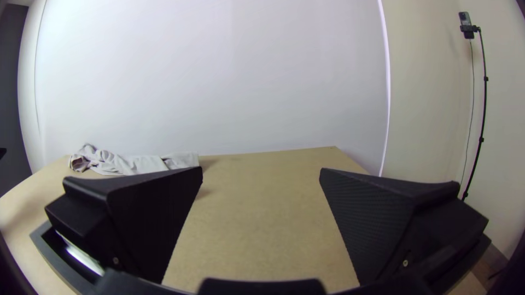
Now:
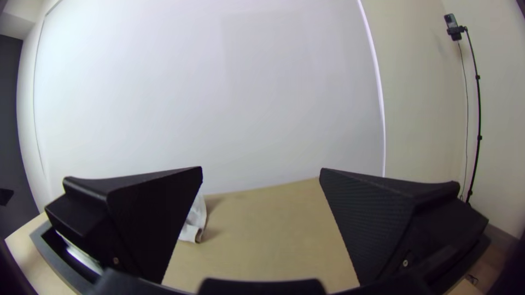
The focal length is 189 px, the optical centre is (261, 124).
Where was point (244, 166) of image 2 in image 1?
[243, 128]
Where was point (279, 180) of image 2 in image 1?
[277, 146]
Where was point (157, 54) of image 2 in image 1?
[165, 10]
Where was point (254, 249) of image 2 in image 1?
[245, 211]
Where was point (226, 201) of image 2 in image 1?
[220, 163]
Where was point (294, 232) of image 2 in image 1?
[290, 197]
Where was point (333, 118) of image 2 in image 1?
[339, 89]
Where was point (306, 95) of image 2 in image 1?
[313, 62]
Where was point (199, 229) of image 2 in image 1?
hidden
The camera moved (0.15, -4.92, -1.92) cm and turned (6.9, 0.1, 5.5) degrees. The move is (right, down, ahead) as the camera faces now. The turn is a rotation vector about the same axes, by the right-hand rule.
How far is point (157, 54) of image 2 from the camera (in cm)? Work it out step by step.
In image 1: (165, 10)
Lens distortion: too large to triangulate
Depth by eye ≈ 53.9 cm
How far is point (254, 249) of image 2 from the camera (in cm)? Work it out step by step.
In image 1: (245, 211)
Lens distortion: too large to triangulate
Depth by eye ≈ 29.1 cm
